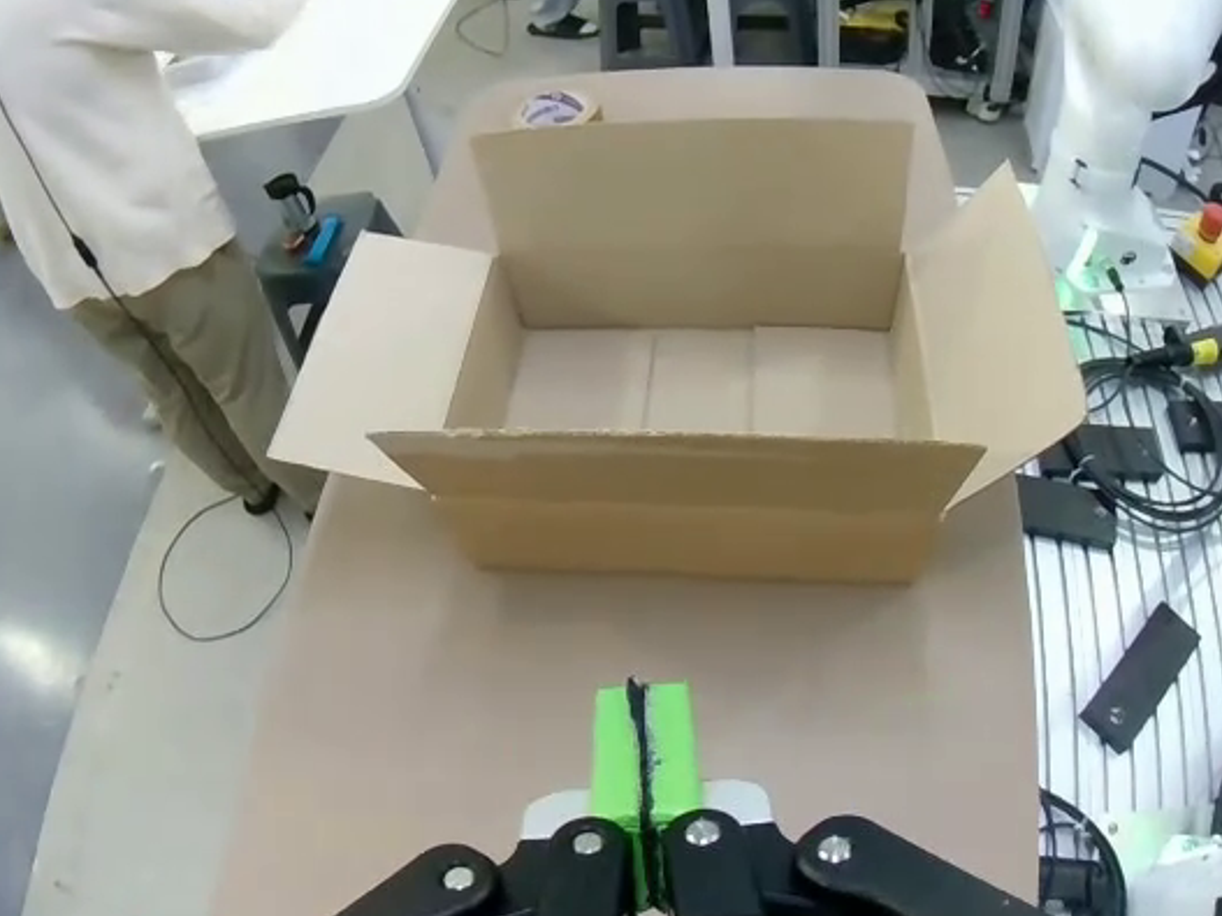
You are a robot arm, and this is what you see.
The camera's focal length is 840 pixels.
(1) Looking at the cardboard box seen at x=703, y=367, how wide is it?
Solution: about 0.335 meters
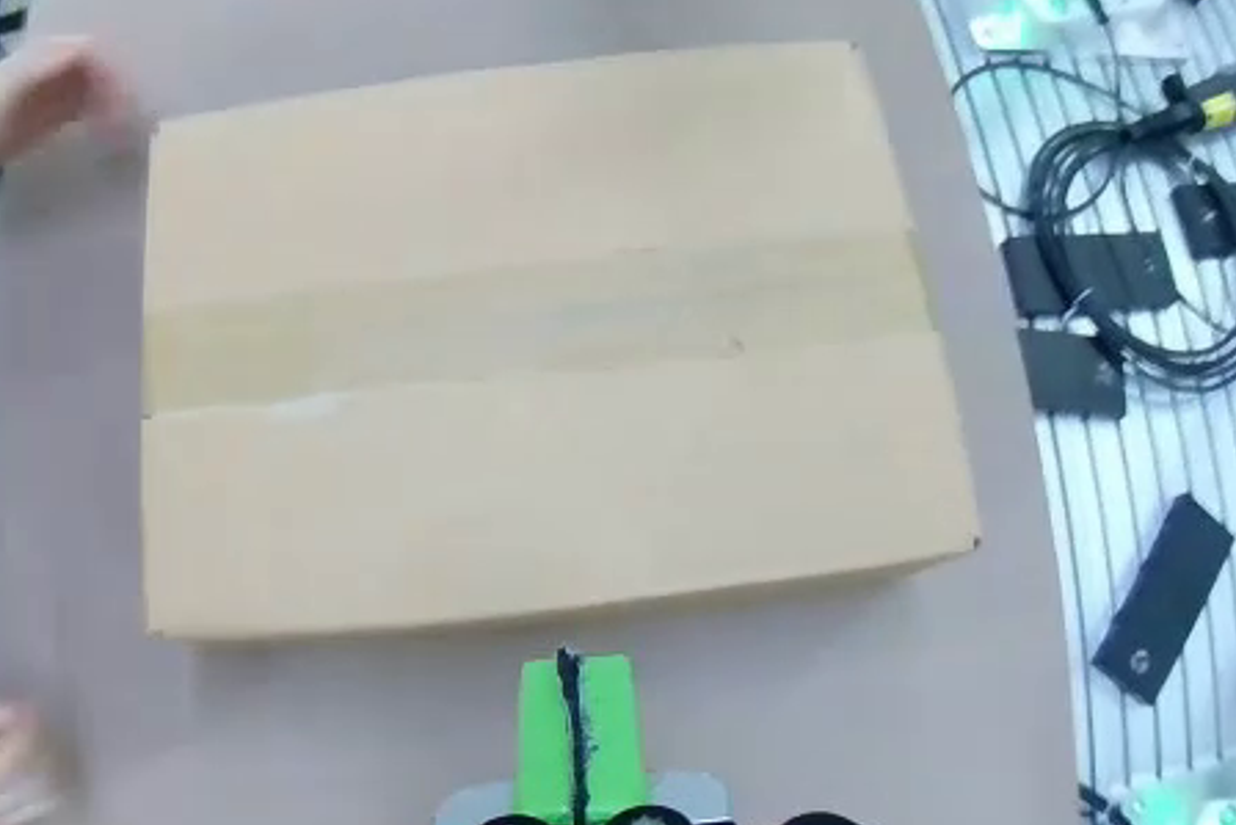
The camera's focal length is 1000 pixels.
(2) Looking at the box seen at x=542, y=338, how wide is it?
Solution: about 0.344 meters
